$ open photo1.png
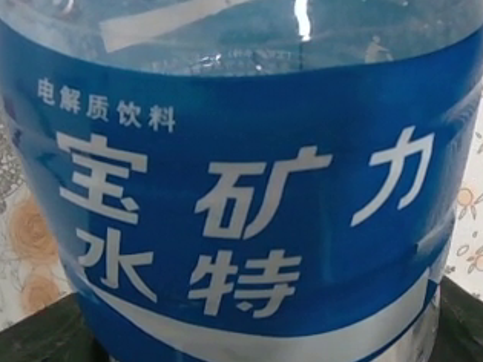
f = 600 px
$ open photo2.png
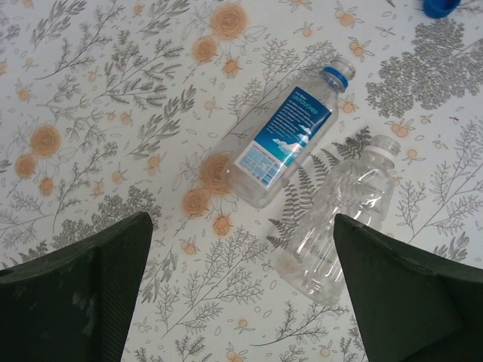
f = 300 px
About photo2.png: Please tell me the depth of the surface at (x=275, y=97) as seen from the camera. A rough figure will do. Its depth is about 322 millimeters.
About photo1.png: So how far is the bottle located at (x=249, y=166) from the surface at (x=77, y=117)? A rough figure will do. About 18 millimeters.
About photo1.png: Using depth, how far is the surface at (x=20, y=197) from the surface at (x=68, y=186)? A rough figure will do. About 325 millimeters, straight-line.
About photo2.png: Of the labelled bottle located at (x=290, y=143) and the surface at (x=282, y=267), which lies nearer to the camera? Going with the labelled bottle located at (x=290, y=143).
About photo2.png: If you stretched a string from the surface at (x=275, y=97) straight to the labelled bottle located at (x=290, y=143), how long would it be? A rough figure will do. Best guess: 83 millimeters.
